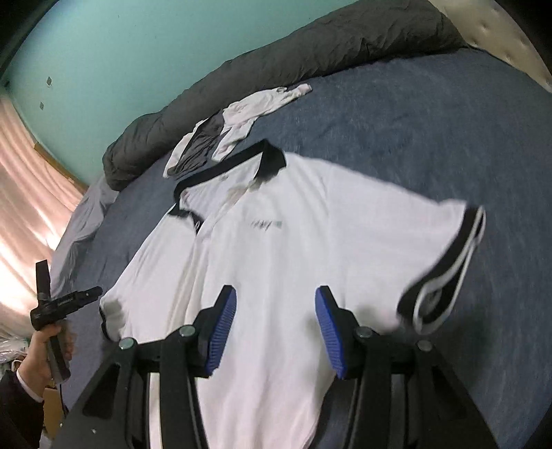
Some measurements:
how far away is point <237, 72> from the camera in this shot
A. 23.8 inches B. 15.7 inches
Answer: A
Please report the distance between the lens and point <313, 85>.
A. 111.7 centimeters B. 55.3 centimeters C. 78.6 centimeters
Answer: B
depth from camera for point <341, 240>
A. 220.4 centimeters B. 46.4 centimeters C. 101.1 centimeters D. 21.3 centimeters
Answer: D
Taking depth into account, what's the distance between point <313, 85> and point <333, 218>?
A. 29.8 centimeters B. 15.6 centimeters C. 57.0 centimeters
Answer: C
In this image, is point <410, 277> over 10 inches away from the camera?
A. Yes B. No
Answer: B
